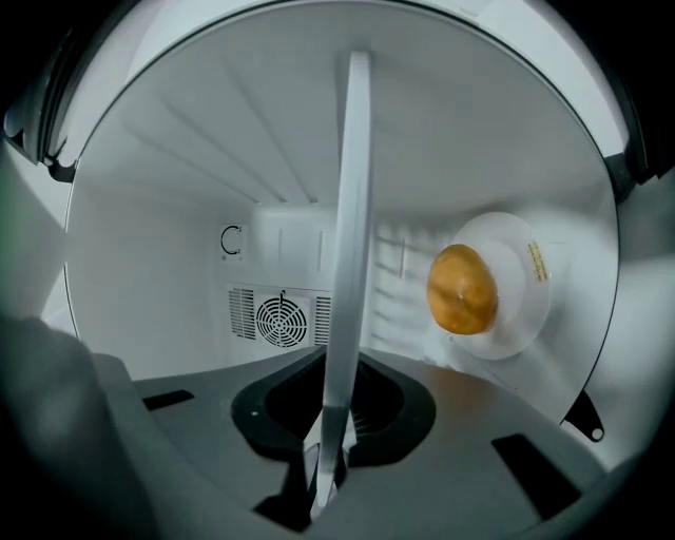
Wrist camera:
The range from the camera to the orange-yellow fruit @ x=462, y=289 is 0.118 m.
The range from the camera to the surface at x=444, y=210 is 0.163 m.
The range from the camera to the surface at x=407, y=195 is 0.148 m.
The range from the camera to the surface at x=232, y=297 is 0.233 m.
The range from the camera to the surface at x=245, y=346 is 0.241 m.
